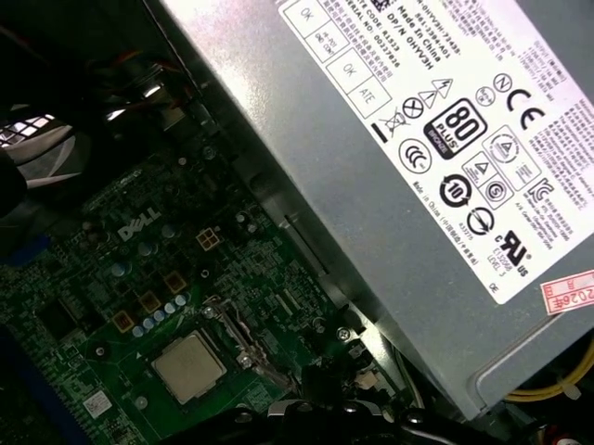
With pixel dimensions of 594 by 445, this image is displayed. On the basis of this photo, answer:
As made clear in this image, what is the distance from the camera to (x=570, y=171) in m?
0.08

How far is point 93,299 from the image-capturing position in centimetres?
21.3

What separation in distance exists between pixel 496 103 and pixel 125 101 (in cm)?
16.2

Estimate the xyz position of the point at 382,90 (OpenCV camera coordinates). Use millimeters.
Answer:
(18, -29, 77)

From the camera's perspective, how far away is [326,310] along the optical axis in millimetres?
218

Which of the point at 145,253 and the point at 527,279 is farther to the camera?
the point at 145,253

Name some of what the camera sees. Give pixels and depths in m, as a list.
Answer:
- grey power supply [371, 158]: 0.076 m

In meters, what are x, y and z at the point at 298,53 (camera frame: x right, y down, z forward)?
(0.000, -0.036, 0.076)

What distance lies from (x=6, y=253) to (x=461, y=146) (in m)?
0.18

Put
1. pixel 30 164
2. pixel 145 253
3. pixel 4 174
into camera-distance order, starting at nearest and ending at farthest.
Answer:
pixel 4 174
pixel 30 164
pixel 145 253

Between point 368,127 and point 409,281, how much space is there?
33 mm

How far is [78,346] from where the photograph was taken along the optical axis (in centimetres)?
21.2

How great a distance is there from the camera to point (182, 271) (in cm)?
21.4

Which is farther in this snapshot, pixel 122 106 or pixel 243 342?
pixel 243 342

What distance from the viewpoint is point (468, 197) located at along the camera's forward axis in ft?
0.25

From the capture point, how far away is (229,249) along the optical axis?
8.51 inches

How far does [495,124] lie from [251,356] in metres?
0.18

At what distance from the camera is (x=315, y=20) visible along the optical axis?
0.08 m
